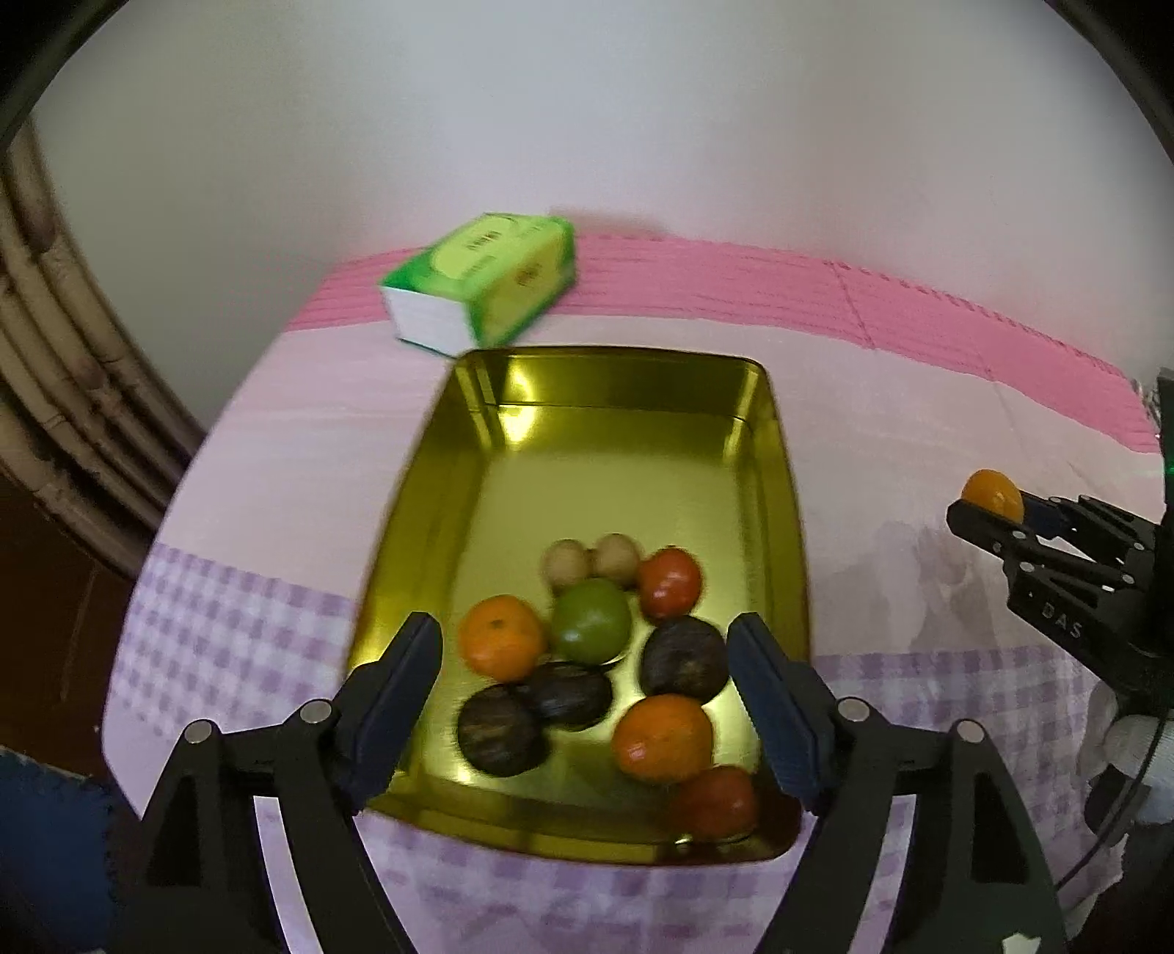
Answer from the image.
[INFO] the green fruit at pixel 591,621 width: 3.5 cm.
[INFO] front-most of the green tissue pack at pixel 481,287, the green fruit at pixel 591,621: The green fruit.
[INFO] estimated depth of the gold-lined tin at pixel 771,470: 21.5 cm.
